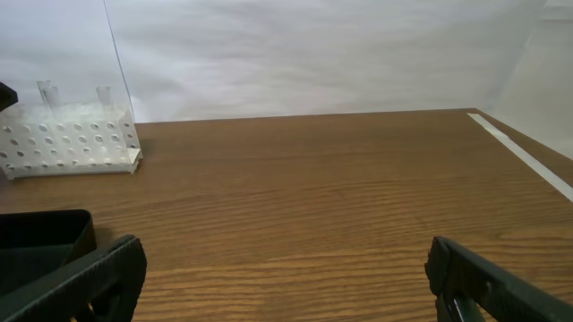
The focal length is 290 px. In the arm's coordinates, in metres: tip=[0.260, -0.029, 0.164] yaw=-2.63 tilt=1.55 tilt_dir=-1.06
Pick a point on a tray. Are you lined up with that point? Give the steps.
Tray: at (40, 234)
Where the gripper would land if lowered straight down: below the picture
Error right in the picture ≈ -0.266 m
Error up in the picture ≈ 0.157 m
Picture right, in the arm's axes = (cos(yaw), sin(yaw)) = (cos(-2.63), sin(-2.63)) = (-0.872, -0.490)
Picture up, in the arm's axes = (-sin(yaw), cos(yaw)) = (0.490, -0.872)
Move = error right × picture right + error up × picture up = -0.266 × (-0.872, -0.490) + 0.157 × (0.490, -0.872) = (0.309, -0.007) m
Goal = tip + move = (0.260, -0.029) + (0.309, -0.007) = (0.569, -0.036) m
Length of the move = √(0.309² + (-0.007)²) = 0.309 m
Lined up (within 0.02 m)? 0.309 ≥ 0.02, so no
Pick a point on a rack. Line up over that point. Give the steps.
Rack: at (67, 144)
Where the gripper would land if lowered straight down: below the picture
Error right in the picture ≈ -0.309 m
Error up in the picture ≈ 0.288 m
Picture right, in the arm's axes = (cos(yaw), sin(yaw)) = (cos(-2.63), sin(-2.63)) = (-0.872, -0.490)
Picture up, in the arm's axes = (-sin(yaw), cos(yaw)) = (0.490, -0.872)
Move = error right × picture right + error up × picture up = -0.309 × (-0.872, -0.490) + 0.288 × (0.490, -0.872) = (0.411, -0.100) m
Goal = tip + move = (0.260, -0.029) + (0.411, -0.100) = (0.671, -0.129) m
Length of the move = √(0.411² + (-0.100)²) = 0.423 m
Lined up before moving (within 0.02 m)? 0.423 ≥ 0.02, so no
